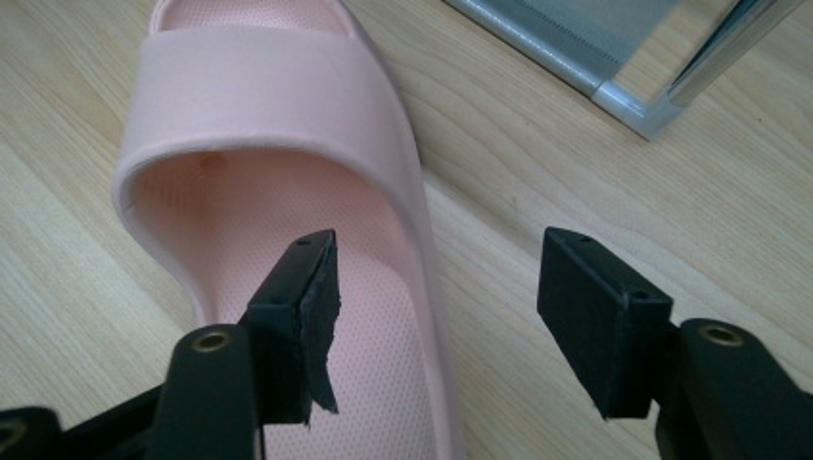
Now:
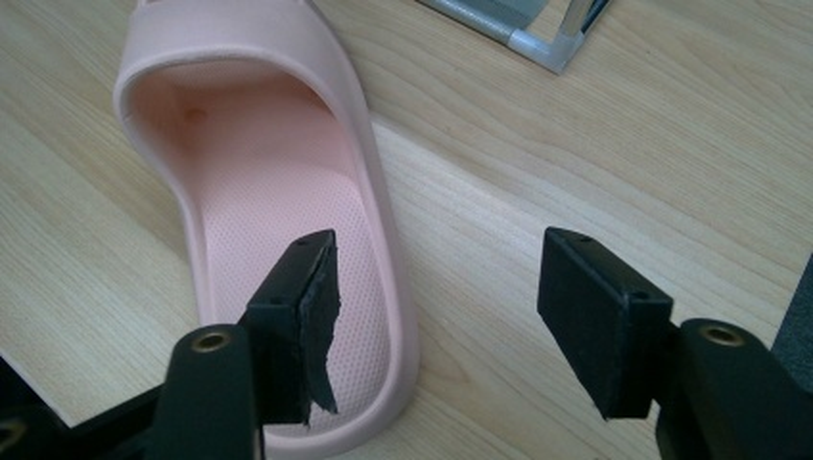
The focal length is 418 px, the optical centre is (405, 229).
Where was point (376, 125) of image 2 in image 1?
[429, 188]
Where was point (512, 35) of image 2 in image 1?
[600, 88]
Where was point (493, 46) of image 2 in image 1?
[574, 97]
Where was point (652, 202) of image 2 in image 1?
[753, 318]
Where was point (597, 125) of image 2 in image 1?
[692, 211]
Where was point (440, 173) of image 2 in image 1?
[501, 257]
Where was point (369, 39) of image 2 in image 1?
[424, 73]
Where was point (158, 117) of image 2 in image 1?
[169, 193]
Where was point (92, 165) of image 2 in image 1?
[90, 207]
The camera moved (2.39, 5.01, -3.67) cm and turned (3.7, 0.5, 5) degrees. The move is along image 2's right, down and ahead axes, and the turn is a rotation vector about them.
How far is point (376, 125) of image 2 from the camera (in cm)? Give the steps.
Match in image 1: (429, 188)
Lens distortion: small
With the camera's turn undone = (429, 188) rotated by (-3.7, -0.5, -5) degrees = (423, 213)
Parallax in y = 213 − 125 = 88 px
Pixels from centre = 213 − 229 = -16 px
Depth = (focal length × move down − pixels from centre × move ahead) / parallax = (418 × 5.01 − (-16) × (-3.67)) / 88 = (2094.18 − 58.72) / 88 = 2035.46 / 88 = 23.1 cm
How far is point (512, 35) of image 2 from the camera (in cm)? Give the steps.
Match in image 1: (600, 88)
Lens distortion: small
With the camera's turn undone = (600, 88) rotated by (-3.7, -0.5, -5) degrees = (580, 102)
Parallax in x = 580 − 512 = 68 px
Pixels from centre = 580 − 405 = 175 px
Depth = (focal length × move right − pixels from centre × move ahead) / parallax = (418 × 2.39 − 175 × (-3.67)) / 68 = (999.02 − (-642.25)) / 68 = 1641.27 / 68 = 24.1 cm
